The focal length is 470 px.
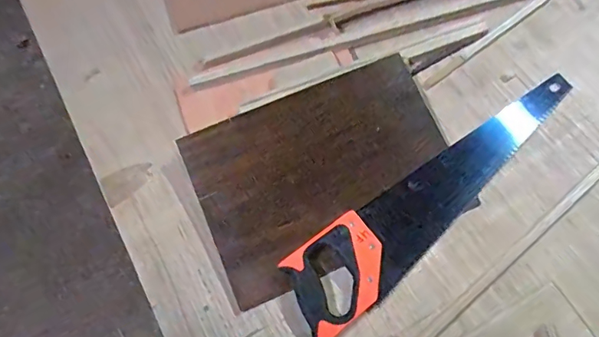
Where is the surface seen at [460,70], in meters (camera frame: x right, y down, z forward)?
(0.253, -0.154, 0.722)

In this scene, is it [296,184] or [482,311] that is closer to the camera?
[482,311]

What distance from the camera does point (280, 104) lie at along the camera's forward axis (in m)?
0.68

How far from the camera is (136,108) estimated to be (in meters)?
0.78

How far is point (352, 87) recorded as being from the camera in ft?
2.20

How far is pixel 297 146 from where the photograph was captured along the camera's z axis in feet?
2.15

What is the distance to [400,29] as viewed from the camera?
75.1cm

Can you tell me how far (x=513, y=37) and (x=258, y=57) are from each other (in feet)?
1.34

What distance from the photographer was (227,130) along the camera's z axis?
2.214ft

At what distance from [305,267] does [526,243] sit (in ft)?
0.95

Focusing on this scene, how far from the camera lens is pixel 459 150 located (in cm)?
64.8

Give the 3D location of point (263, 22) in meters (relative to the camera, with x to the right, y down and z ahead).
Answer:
(-0.058, -0.238, 0.782)

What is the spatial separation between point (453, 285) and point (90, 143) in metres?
0.58

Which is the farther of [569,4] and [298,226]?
[569,4]

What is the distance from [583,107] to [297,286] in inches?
19.30

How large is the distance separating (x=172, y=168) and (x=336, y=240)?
0.823ft

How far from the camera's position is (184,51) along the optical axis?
807 millimetres

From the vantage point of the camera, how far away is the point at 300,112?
67.2 cm

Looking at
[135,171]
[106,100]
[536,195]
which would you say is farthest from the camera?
[106,100]

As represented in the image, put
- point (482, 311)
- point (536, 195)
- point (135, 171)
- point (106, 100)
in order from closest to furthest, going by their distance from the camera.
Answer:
point (482, 311) → point (536, 195) → point (135, 171) → point (106, 100)

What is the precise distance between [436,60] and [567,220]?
1.017ft

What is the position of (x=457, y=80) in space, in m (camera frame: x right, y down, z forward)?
(0.246, -0.137, 0.714)

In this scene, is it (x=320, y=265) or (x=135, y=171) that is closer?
(x=320, y=265)
